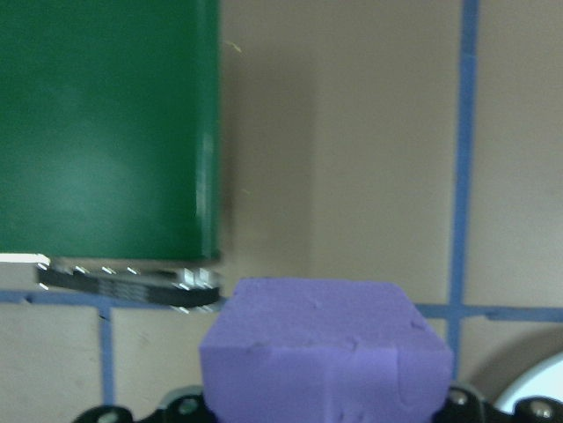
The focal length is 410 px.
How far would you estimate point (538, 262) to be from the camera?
10.28 inches

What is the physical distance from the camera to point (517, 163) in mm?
255

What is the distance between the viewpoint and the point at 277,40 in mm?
258

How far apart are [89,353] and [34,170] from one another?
157mm

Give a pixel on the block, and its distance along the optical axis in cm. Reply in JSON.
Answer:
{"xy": [325, 348], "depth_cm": 10.6}

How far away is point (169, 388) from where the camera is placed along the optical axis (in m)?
0.297

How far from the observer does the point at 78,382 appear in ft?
0.996

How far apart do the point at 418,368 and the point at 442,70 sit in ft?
0.673

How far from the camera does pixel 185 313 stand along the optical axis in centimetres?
28.8

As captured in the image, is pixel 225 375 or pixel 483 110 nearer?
pixel 225 375

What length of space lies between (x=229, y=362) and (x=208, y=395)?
1.0cm

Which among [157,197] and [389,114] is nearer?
[157,197]

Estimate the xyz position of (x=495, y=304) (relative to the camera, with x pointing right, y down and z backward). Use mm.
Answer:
(138, 62, -267)

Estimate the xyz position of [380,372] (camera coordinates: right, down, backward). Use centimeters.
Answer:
(2.5, 4.2, -10.6)

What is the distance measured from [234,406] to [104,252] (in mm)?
131

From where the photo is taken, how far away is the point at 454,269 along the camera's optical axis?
0.266 m

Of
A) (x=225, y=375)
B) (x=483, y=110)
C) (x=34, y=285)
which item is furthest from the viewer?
(x=34, y=285)

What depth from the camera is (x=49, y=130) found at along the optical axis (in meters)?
0.205
